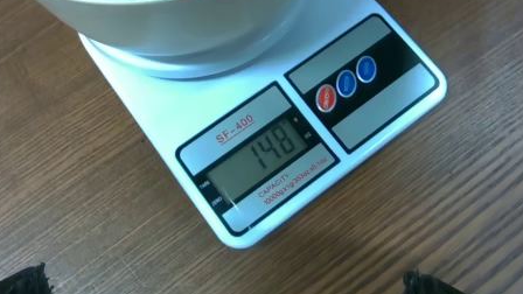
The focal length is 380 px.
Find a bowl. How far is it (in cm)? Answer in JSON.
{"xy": [183, 22], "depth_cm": 14.5}
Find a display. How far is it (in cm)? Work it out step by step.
Pixel: (272, 148)
Edges: (219, 190), (295, 130)
Apparent size = √((295 - 219)² + (190 - 130)²) = 97 px
Actual size ≈ 5.1 cm
Distance = focal length · actual size / apparent size = 380 · 5.1 / 97 = 20.0 cm
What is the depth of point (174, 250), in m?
0.20
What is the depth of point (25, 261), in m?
0.21
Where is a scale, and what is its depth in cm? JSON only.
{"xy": [262, 128], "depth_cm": 20.0}
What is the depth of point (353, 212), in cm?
20.4
